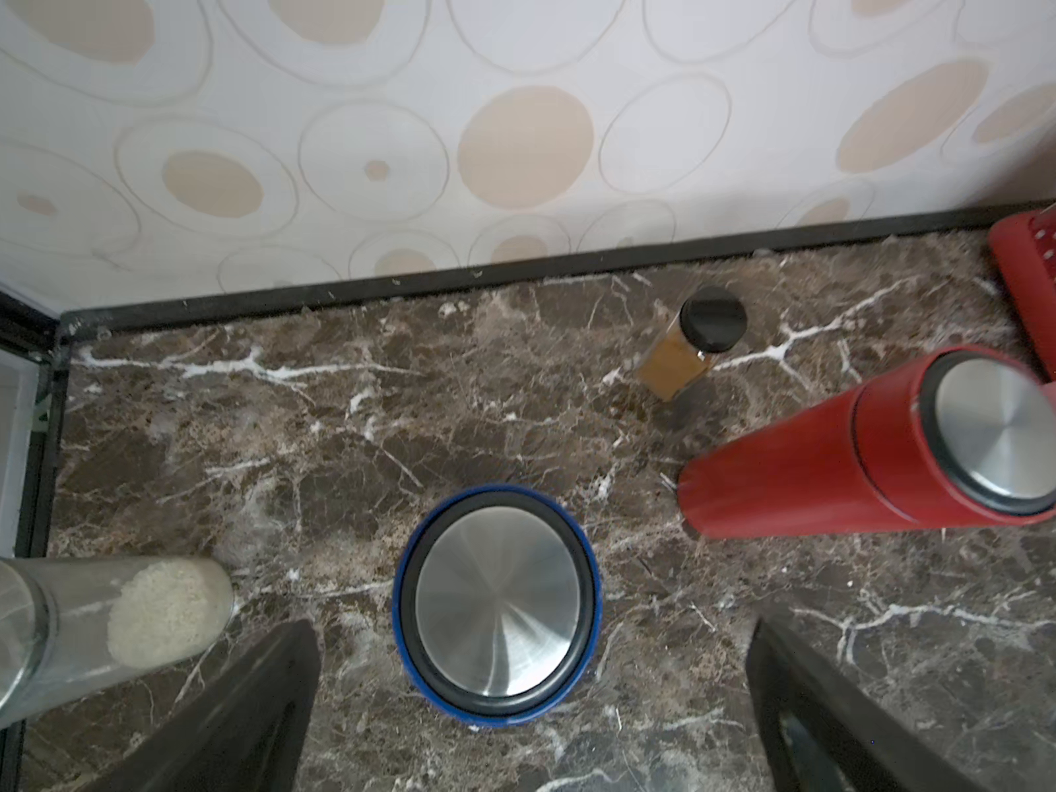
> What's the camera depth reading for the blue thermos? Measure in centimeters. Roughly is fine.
In this image, the depth of the blue thermos is roughly 13 cm.
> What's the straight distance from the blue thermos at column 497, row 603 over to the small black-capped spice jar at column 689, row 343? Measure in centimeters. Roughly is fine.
The Euclidean distance from the blue thermos to the small black-capped spice jar measures 23 cm.
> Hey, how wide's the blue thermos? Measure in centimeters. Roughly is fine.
A grasp on the blue thermos requires a jaw opening of about 6 cm.
